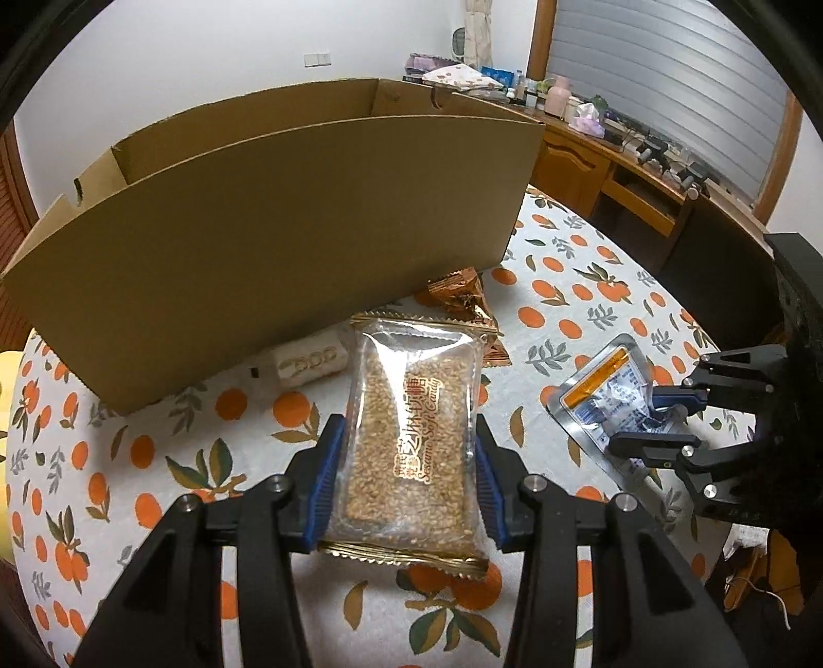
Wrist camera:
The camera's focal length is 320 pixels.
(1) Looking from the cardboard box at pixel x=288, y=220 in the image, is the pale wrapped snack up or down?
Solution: Down
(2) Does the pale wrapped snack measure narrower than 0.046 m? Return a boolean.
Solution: True
